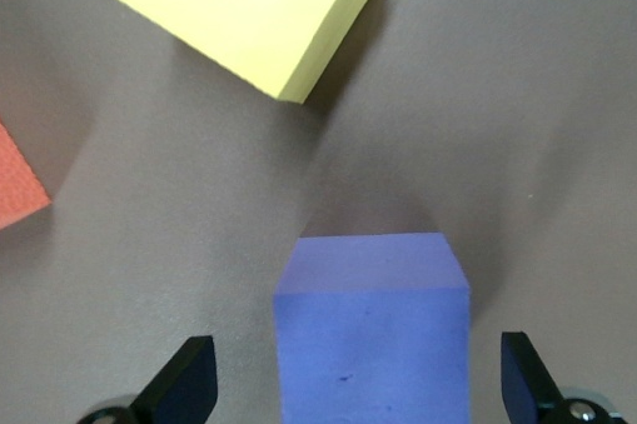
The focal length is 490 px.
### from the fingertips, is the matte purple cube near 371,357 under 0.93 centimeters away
No

